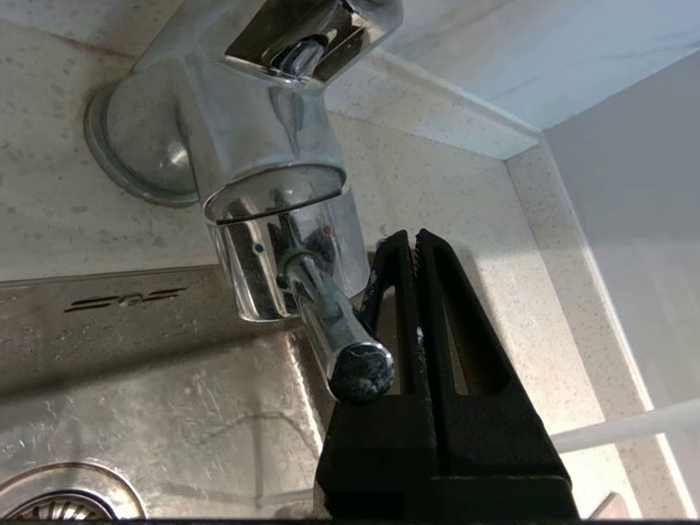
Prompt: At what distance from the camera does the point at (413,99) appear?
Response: 0.335m

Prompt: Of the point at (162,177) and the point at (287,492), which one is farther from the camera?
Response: the point at (287,492)

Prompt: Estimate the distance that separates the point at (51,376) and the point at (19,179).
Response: 0.188m

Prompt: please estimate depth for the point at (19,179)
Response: 0.164m

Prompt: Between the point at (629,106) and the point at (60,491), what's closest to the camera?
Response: the point at (60,491)

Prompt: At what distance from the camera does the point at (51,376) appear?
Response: 0.303m

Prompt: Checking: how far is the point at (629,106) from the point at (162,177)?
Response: 0.443m

